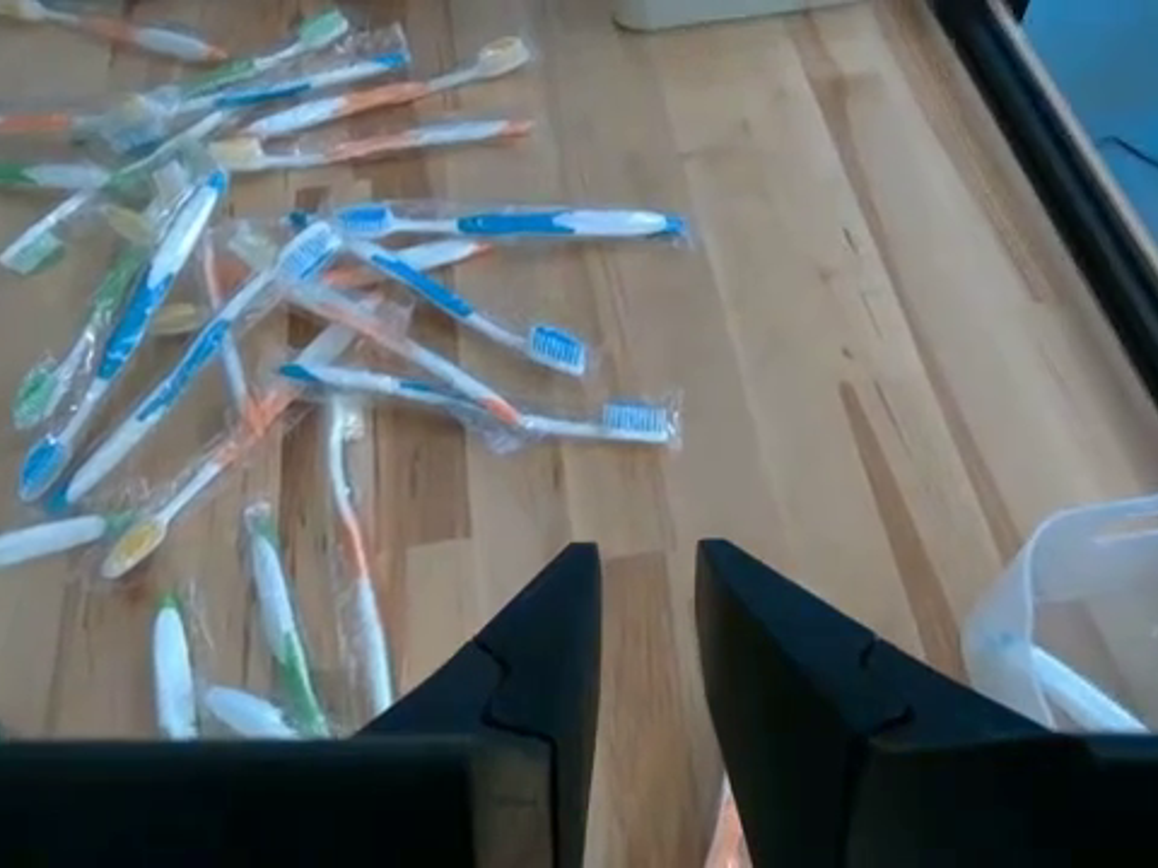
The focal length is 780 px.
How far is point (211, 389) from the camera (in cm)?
38.5
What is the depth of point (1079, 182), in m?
0.41
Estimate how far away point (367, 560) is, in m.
0.34
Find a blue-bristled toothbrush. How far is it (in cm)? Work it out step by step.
Location: (47, 459)
Opposite edges: (23, 498), (223, 172)
Size in pixels = √((223 − 23)² + (498 − 172)²) = 382 px
Actual size ≈ 18.5 cm
Distance = focal length × actual size ÷ size in pixels = 780 × 18.5 ÷ 382 = 37.8 cm
